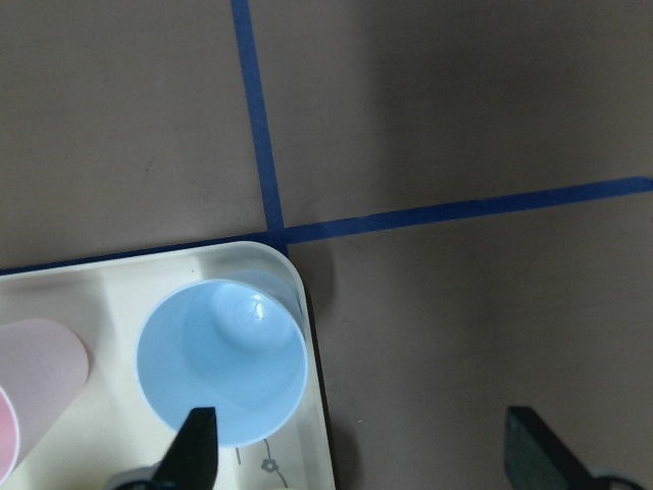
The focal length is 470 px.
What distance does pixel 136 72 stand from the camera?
0.885 feet

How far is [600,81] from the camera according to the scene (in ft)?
0.880

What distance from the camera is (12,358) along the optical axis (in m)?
0.225

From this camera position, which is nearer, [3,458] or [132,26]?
[3,458]

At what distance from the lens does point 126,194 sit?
0.915 feet

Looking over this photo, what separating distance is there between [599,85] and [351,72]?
0.141m

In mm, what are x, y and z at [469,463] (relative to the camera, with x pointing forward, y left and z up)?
(298, -89, -137)

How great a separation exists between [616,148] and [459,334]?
141mm

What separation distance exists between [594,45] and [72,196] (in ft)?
1.026

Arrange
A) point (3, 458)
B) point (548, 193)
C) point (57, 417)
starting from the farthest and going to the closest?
point (548, 193), point (57, 417), point (3, 458)

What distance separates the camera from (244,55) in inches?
10.56

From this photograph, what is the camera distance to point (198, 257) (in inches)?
11.05

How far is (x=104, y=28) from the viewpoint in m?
0.267

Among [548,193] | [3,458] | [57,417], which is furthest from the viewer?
[548,193]

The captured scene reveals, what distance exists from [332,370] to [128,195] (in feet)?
0.529

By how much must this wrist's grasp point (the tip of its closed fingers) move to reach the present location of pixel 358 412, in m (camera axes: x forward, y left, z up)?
(0.135, -0.006, -0.046)

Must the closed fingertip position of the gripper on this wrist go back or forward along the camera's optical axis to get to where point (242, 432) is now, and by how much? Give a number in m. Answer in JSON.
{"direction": "forward", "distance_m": 0.064}

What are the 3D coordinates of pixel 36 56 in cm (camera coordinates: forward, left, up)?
(26.9, 16.7, 10.9)

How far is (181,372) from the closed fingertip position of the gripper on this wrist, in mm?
119

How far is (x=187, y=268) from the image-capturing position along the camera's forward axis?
11.12 inches

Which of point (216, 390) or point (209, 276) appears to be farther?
point (209, 276)

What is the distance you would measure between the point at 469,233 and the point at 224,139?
0.504 ft

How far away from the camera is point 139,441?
0.298 m

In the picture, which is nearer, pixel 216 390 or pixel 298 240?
pixel 216 390

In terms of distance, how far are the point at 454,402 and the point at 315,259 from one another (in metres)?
0.124

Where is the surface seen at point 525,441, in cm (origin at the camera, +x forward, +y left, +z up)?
(13.1, -5.5, -5.4)

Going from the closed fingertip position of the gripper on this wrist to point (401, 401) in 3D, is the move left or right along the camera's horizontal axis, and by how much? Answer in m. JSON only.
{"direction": "right", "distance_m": 0.033}
